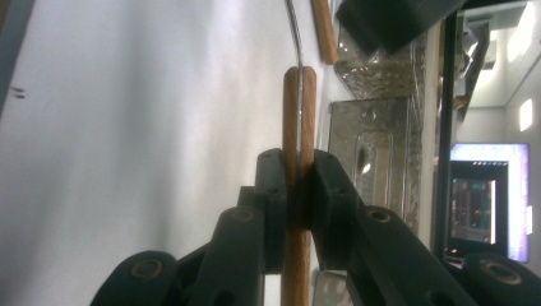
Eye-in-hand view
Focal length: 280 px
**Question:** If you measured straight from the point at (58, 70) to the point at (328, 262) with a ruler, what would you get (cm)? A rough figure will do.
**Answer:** 10 centimeters

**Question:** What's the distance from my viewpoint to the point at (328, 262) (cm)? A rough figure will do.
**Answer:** 8 centimeters

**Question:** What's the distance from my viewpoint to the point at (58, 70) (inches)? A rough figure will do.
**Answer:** 3 inches

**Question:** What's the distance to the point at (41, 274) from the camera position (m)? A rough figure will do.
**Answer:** 0.08 meters

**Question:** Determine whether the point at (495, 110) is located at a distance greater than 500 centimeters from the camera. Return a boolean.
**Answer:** false

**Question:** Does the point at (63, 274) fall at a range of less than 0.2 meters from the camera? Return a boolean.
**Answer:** true

